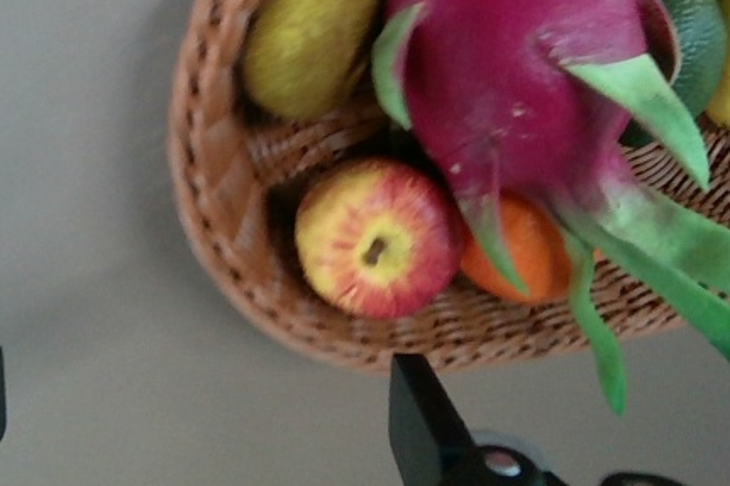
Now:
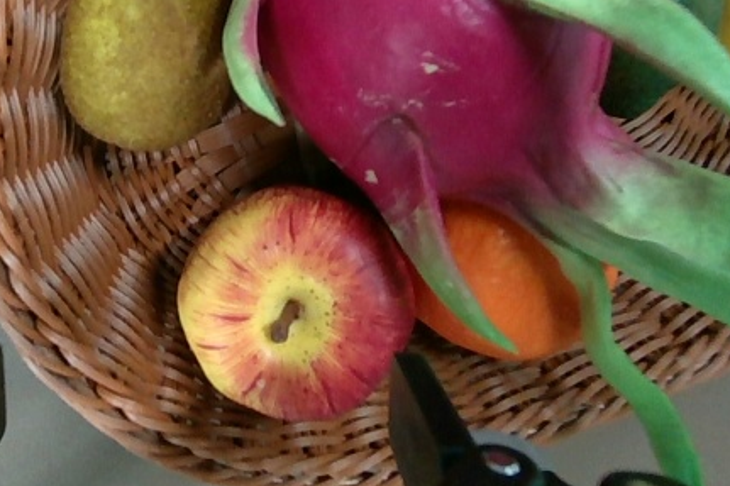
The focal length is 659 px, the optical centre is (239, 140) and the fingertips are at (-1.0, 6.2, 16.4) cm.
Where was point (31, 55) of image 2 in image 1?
[232, 42]
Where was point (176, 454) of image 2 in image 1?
[283, 328]
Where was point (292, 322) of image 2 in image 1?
[379, 254]
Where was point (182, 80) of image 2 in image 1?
[335, 79]
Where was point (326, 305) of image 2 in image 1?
[405, 246]
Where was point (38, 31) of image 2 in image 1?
[238, 25]
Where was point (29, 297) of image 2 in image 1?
[206, 209]
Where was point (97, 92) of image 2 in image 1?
[276, 79]
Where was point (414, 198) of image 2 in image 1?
[484, 189]
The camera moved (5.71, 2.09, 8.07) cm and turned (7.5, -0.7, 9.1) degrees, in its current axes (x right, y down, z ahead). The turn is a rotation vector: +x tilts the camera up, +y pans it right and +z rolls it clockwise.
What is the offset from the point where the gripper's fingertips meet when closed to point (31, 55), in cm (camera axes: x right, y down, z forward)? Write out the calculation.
Match in image 1: (232, 42)
Lens distortion: small
Corrected for the turn = (232, 42) rotated by (-7.5, 0.7, -9.1) degrees = (232, 130)
Parallax in x = 232 - 31 = 201 px
Pixels from centre = 232 - 239 = -7 px
Depth = (focal length × move right - pixels from centre × move ahead) / parallax = (659 × 5.71 - (-7) × 8.07) / 201 = (3762.89 - (-56.49)) / 201 = 3819.38 / 201 = 19.0 cm
Right of the camera = (x - centre x) × depth / focal length = (31 - 239) × 19.0 / 659 = -6.0 cm
Down from the camera = (y - centre y) × depth / focal length = (55 - 140) × 19.0 / 659 = -2.5 cm
Offset = (right, down, depth) - fingertips = (-6.0, -2.5, 19.0) - (-1.0, 6.2, 16.4) = (-5.0, -8.7, 2.6) cm
Would the fingertips close on that exact spot? no
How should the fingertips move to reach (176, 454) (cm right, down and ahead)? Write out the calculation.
Match in image 1: (283, 328)
Lens distortion: small
Corrected for the turn = (283, 328) rotated by (-7.5, 0.7, -9.1) degrees = (331, 415)
Parallax in x = 331 - 176 = 155 px
Pixels from centre = 331 - 239 = 92 px
Depth = (focal length × move right - pixels from centre × move ahead) / parallax = (659 × 5.71 - 92 × 8.07) / 155 = (3762.89 - 742.44) / 155 = 3020.45 / 155 = 19.5 cm
Right of the camera = (x - centre x) × depth / focal length = (176 - 239) × 19.5 / 659 = -1.9 cm
Down from the camera = (y - centre y) × depth / focal length = (454 - 140) × 19.5 / 659 = 9.3 cm
Offset = (right, down, depth) - fingertips = (-1.9, 9.3, 19.5) - (-1.0, 6.2, 16.4) = (-0.9, 3.1, 3.1) cm
Would the fingertips close on that exact spot? no
